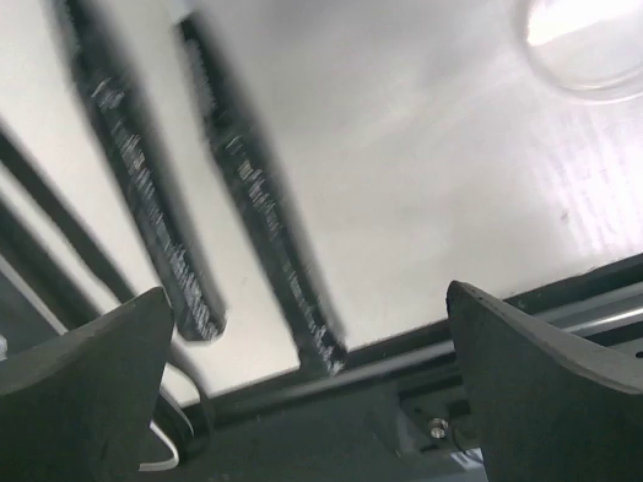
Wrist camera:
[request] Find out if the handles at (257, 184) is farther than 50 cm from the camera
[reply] nope
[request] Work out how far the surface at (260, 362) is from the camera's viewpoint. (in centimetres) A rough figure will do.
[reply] 34 cm
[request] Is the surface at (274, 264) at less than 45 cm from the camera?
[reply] yep
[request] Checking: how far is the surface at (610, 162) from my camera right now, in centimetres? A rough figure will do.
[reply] 21 cm
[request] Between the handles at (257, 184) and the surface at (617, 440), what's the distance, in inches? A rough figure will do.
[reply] 7 in
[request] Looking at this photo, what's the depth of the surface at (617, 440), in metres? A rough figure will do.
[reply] 0.07 m
